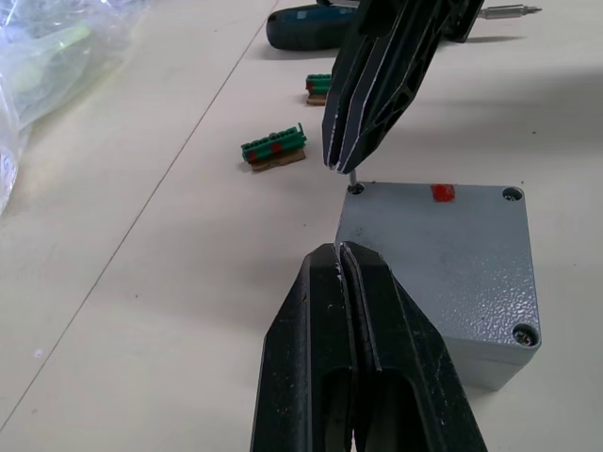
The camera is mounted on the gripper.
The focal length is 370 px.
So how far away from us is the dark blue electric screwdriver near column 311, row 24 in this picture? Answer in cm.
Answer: 34 cm
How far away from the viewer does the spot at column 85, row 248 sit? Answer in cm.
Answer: 27 cm
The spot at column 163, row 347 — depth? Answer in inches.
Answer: 8 in
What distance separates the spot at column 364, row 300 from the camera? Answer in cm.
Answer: 7 cm
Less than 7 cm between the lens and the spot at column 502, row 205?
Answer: no
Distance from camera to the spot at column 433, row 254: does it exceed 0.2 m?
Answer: no
